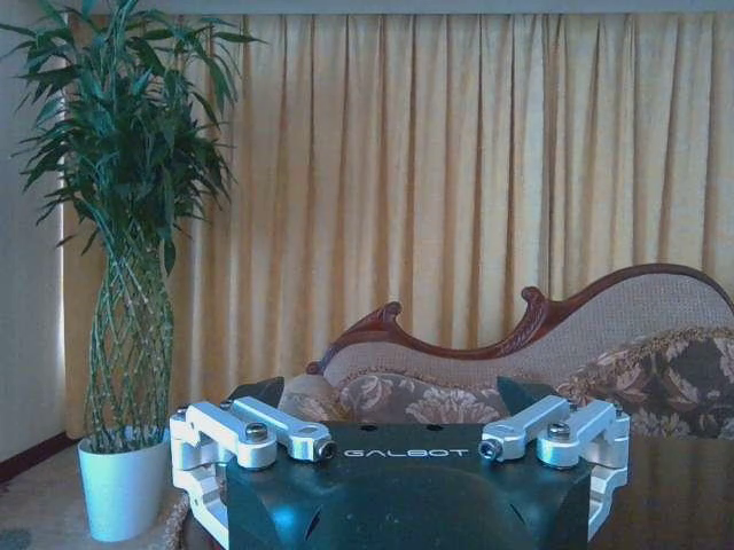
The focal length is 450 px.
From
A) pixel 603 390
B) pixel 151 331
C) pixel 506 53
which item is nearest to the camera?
pixel 603 390

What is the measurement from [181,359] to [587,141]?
94.88 inches

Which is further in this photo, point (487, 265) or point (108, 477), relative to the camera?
point (487, 265)

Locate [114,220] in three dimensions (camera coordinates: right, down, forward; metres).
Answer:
(-0.953, -0.223, 1.676)

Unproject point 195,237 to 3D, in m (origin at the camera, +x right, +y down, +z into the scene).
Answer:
(-0.924, -0.227, 2.397)

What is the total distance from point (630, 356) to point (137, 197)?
1830mm

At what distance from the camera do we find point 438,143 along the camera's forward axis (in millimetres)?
2322

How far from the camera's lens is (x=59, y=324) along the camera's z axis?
2.408 meters

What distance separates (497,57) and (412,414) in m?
1.840

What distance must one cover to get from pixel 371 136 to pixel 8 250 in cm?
182.6

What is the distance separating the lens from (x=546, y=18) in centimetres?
227.2

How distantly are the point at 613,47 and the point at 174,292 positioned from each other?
2.610 m

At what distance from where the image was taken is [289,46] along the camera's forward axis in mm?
2351

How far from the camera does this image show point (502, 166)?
7.485ft

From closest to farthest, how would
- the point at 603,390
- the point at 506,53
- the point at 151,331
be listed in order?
the point at 603,390
the point at 151,331
the point at 506,53

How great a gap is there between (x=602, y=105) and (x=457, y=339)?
4.663 feet

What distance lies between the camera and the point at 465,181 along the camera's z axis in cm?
231.9

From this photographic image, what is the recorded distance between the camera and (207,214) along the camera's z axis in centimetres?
239.1

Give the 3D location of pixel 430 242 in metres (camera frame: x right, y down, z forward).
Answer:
(0.318, -0.196, 2.335)

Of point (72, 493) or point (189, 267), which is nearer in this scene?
point (72, 493)

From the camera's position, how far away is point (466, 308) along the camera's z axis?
92.31 inches

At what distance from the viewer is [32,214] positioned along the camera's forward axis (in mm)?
2215
